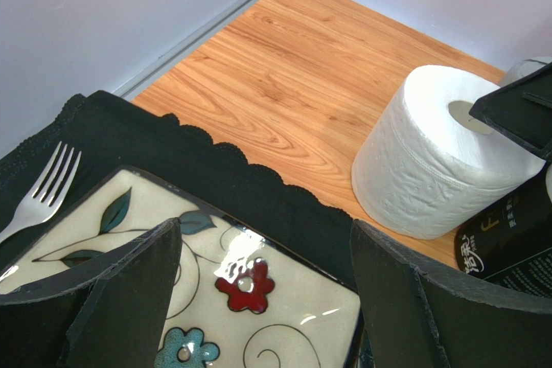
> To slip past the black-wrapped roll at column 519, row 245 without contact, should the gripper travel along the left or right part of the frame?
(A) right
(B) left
(B)
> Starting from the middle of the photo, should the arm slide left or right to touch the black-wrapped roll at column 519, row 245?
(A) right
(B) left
(A)
